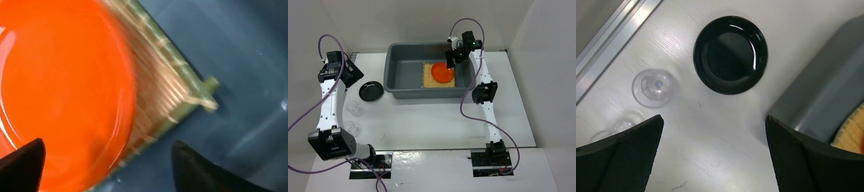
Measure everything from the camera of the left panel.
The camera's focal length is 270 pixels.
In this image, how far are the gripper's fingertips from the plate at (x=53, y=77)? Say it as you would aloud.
eighty-one millimetres
